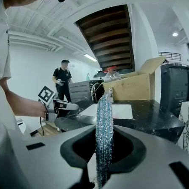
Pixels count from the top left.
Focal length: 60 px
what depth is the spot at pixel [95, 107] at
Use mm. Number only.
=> 636
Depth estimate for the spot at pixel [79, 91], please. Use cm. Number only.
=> 114.7
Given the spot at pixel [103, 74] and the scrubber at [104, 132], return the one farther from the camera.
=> spot at pixel [103, 74]
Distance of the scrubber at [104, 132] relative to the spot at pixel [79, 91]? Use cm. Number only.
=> 110.8
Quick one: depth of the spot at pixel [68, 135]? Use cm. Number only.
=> 7.0
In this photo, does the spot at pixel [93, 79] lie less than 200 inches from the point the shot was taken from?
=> Yes.
